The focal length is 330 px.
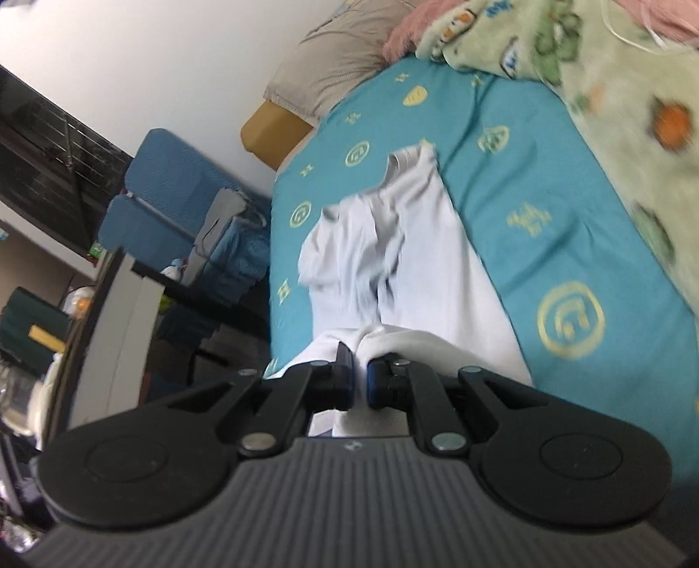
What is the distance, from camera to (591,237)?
281 mm

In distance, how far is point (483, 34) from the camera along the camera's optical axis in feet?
1.528

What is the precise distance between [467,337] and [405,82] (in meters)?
0.698

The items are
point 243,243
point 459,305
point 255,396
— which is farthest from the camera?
point 243,243

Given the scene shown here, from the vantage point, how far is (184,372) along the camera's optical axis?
144.2cm

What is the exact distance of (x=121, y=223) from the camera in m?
1.289

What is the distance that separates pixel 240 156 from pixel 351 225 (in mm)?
1083

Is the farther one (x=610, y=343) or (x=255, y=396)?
(x=610, y=343)

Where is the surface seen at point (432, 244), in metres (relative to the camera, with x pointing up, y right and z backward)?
(0.037, 0.099, -0.411)

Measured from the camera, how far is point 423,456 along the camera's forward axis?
54 millimetres

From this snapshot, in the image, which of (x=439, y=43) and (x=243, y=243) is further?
(x=243, y=243)

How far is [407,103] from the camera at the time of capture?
666 millimetres

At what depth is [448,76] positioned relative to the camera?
0.615 meters

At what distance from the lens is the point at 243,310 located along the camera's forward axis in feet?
4.238

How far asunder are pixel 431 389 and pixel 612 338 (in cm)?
25.2

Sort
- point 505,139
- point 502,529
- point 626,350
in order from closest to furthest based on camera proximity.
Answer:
point 502,529, point 626,350, point 505,139

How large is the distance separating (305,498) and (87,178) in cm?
196.5

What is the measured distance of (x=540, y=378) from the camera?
249 mm

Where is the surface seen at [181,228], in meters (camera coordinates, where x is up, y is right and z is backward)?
(0.219, -0.844, -1.413)

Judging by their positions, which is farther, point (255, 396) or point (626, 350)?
point (626, 350)

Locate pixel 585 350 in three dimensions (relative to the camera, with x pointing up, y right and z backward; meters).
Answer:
(-0.068, 0.204, -0.231)

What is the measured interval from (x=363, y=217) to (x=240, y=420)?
43.6 cm

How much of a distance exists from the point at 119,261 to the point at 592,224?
1.039 meters
